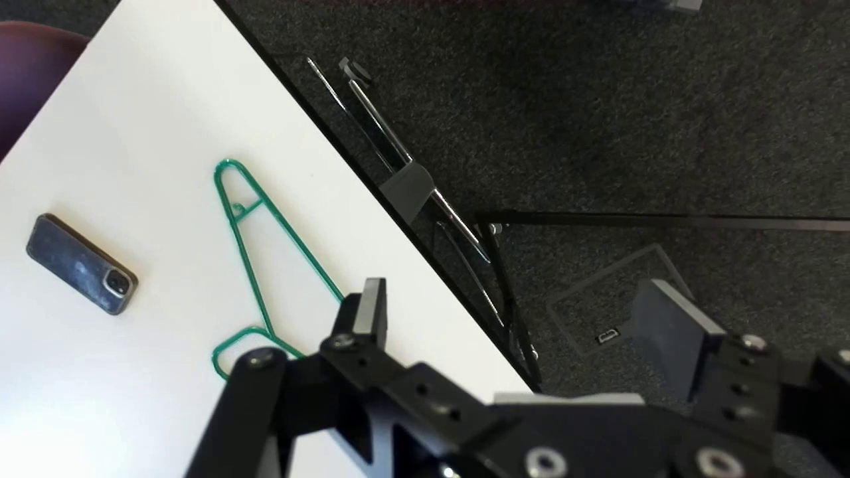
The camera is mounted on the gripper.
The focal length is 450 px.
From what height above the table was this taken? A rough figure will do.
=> Approximately 48 centimeters
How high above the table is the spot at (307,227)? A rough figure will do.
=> Approximately 0 centimeters
